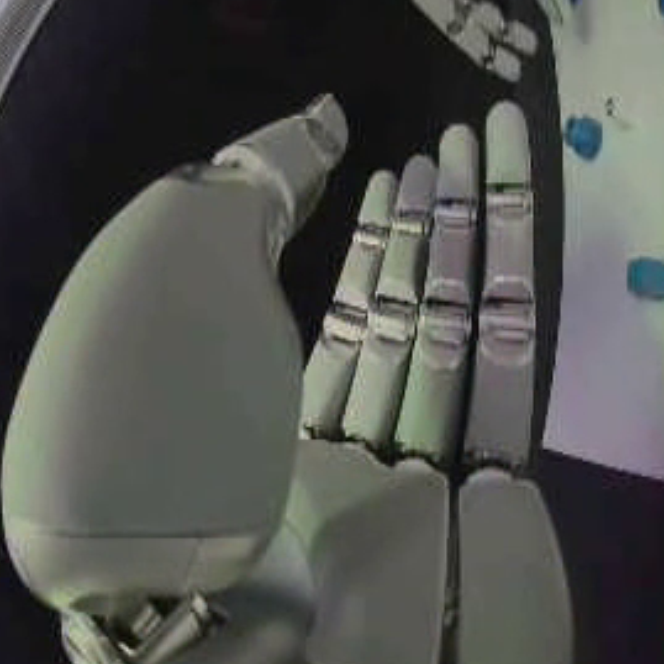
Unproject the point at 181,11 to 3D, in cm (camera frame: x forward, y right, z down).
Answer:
(70.7, -42.6, -74.5)

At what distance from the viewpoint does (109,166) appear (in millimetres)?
652

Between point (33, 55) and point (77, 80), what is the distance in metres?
0.362

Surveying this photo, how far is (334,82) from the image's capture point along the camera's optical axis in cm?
62.3

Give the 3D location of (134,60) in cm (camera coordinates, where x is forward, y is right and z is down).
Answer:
(69.3, -55.5, -60.6)

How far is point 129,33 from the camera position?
0.710 m

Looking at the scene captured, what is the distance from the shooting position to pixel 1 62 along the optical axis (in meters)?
0.617

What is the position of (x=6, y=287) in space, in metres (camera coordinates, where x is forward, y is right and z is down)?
(0.614, -0.864, -0.045)

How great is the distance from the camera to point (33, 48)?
70.5 centimetres

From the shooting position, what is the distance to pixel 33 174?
644 mm

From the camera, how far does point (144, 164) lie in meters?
0.649

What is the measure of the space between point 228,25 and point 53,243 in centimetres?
66.0

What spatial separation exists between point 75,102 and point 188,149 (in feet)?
1.535

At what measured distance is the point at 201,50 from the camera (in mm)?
683

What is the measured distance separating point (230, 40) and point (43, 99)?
670 millimetres

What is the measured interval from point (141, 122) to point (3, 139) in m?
0.595

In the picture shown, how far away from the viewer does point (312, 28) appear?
0.647m

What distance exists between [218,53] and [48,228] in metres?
0.589
